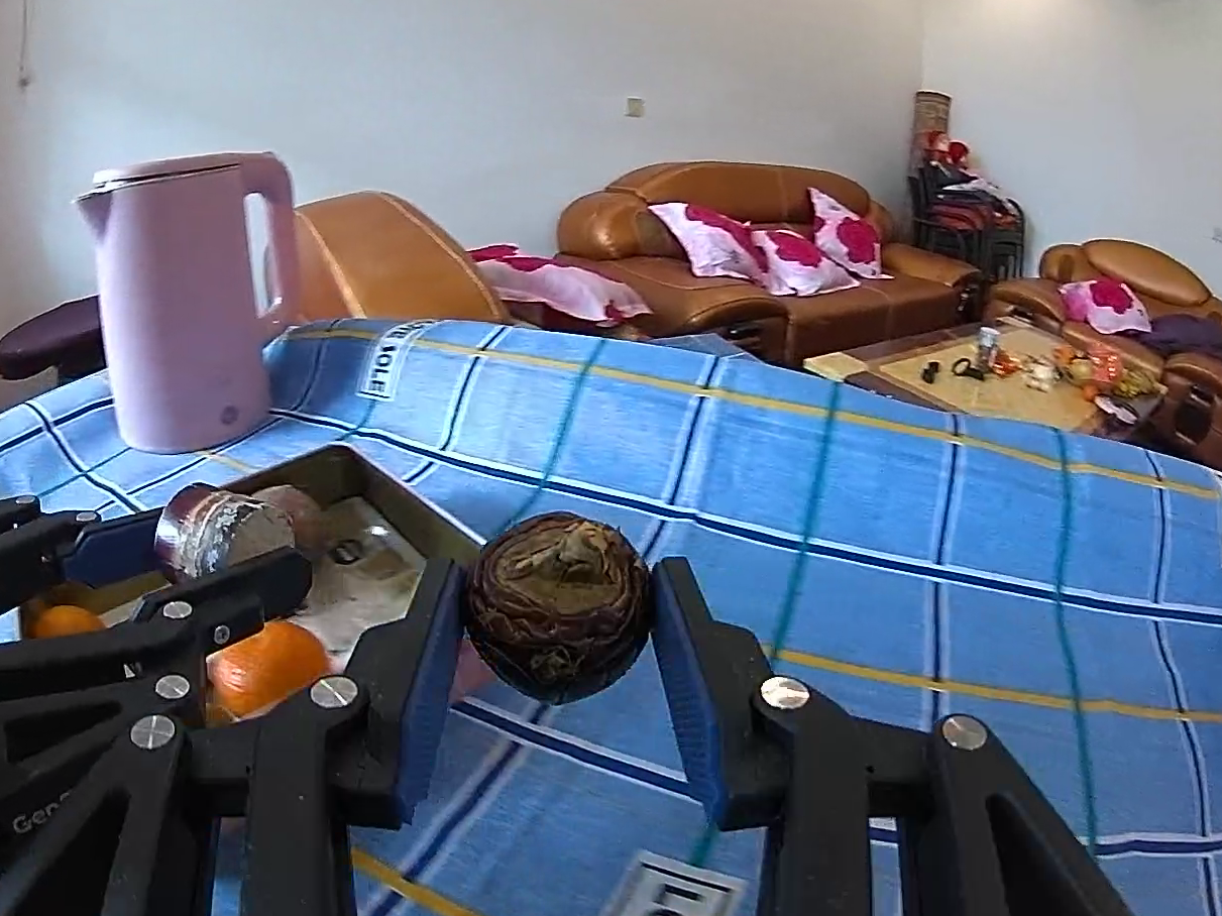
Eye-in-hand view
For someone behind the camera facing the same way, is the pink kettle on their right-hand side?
no
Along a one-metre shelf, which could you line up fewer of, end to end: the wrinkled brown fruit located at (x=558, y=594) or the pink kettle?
the pink kettle
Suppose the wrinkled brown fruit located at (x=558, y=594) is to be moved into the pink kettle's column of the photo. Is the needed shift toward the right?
no
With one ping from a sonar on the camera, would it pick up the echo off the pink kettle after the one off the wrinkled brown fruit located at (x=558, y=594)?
yes
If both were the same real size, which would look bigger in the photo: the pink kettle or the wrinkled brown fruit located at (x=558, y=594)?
the wrinkled brown fruit
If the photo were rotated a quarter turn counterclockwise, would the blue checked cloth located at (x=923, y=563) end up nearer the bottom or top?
top
